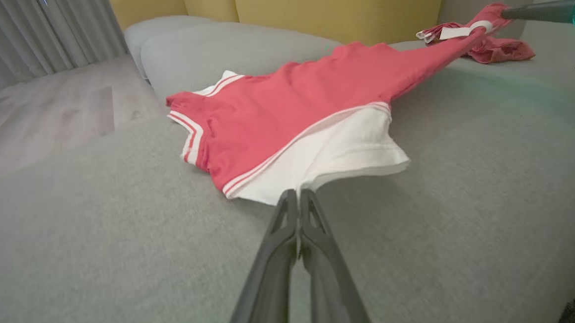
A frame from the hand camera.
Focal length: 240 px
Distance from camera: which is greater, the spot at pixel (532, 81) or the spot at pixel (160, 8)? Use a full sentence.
When the spot at pixel (532, 81) and the spot at pixel (160, 8) are compared by camera distance, the farther is the spot at pixel (160, 8).
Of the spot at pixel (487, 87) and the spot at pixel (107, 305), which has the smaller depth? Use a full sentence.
Weighing the spot at pixel (487, 87) against the spot at pixel (107, 305) for camera distance, the nearer is the spot at pixel (107, 305).
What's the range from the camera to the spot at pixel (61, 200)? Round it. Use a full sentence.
Seen from the camera, the spot at pixel (61, 200) lies at a depth of 23 cm.
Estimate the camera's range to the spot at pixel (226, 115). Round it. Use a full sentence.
From where the picture was taken, the spot at pixel (226, 115) is about 30 cm away.
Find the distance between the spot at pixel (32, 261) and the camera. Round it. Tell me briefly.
The depth of the spot at pixel (32, 261) is 17 cm.
